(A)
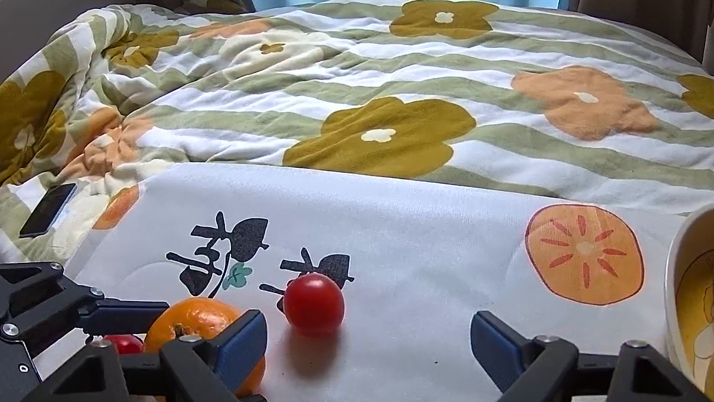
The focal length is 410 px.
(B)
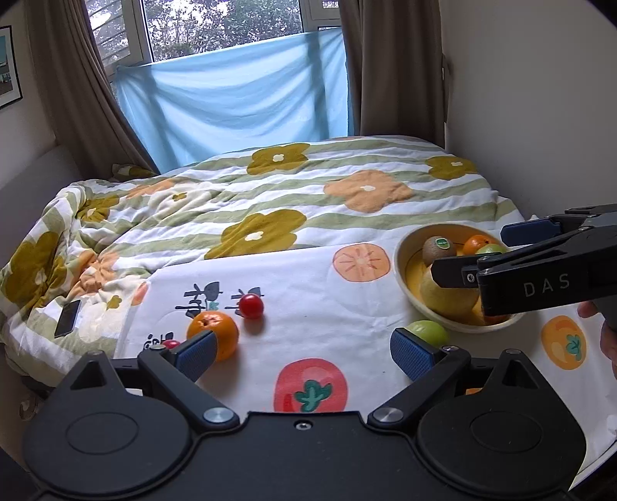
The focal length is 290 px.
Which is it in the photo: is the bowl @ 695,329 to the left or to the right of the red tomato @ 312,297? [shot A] right
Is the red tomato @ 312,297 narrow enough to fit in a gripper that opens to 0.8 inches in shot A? no
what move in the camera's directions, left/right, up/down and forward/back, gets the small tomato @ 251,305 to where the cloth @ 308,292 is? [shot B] 2.8 inches right, 0.5 inches up, 1.3 inches forward
